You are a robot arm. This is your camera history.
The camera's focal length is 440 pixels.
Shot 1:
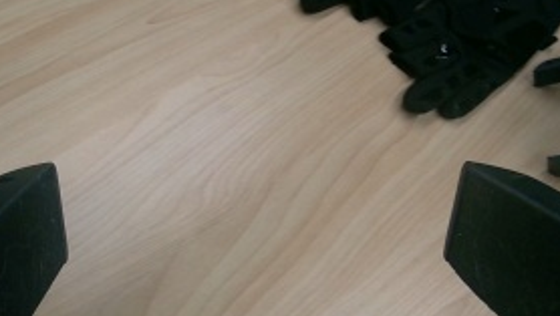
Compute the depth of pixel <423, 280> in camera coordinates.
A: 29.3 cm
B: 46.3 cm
A

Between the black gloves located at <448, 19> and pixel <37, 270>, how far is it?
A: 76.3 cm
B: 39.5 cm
B

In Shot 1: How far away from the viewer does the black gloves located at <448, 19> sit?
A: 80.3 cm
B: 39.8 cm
B

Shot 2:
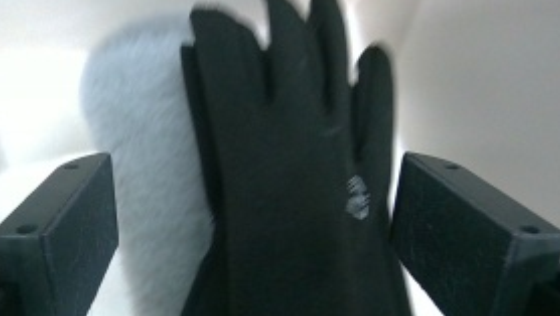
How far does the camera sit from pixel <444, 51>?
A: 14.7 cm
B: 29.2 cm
B

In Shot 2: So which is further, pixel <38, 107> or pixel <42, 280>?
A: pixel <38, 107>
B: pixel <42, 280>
A

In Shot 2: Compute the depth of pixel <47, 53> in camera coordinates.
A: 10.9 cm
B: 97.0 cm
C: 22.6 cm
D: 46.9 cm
C

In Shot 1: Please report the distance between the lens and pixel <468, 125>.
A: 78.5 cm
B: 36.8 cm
B

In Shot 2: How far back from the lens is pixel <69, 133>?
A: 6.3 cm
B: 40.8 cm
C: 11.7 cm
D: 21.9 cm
D

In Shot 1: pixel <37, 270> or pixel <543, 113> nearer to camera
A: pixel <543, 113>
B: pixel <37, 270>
B

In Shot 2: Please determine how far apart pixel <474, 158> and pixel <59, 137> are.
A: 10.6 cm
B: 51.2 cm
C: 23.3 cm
C

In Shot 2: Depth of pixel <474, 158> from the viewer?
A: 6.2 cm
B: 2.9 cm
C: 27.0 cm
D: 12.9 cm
C

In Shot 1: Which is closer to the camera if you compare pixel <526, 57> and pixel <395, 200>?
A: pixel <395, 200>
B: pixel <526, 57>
A

